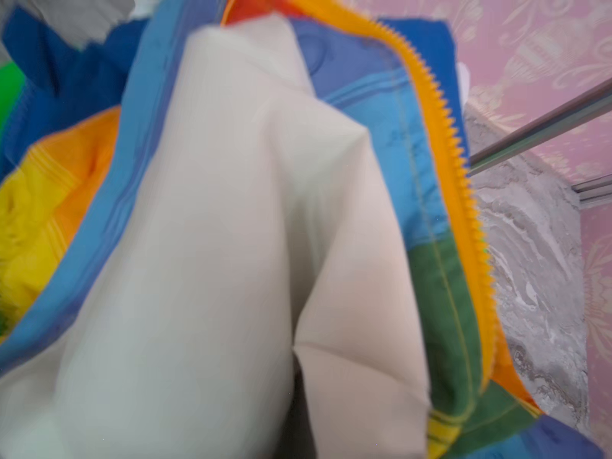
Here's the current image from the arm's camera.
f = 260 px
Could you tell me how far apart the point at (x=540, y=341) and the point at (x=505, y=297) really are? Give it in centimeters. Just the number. 8.9
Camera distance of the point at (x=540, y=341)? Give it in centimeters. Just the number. 38.0
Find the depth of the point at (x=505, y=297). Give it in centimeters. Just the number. 37.5
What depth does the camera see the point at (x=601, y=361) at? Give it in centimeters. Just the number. 43.0
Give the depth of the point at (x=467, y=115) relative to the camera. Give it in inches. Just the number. 17.4
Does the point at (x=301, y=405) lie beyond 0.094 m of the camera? No.
